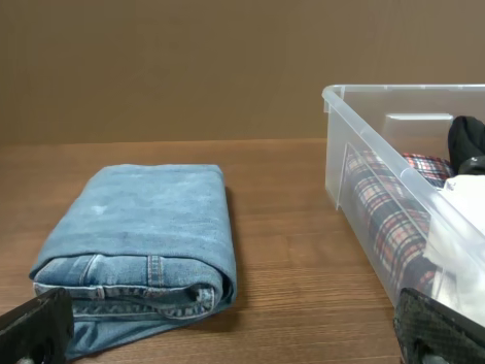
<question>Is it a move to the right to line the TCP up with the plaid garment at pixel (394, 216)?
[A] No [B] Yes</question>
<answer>B</answer>
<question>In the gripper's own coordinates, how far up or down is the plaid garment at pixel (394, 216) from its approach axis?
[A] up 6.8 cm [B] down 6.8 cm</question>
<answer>B</answer>
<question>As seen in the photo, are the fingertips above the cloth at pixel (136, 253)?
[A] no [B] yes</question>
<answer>A</answer>
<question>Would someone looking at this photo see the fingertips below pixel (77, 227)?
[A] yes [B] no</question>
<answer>A</answer>
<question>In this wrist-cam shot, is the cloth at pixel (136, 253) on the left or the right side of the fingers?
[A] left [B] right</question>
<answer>A</answer>
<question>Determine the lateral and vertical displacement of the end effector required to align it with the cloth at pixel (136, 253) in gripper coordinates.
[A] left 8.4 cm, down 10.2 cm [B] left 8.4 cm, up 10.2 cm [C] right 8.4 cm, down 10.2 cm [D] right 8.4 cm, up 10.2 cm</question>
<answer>A</answer>
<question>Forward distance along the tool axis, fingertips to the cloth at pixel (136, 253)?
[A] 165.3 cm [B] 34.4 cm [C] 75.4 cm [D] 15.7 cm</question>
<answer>D</answer>
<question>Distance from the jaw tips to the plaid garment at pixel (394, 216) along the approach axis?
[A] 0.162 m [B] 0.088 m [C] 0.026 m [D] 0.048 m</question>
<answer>A</answer>
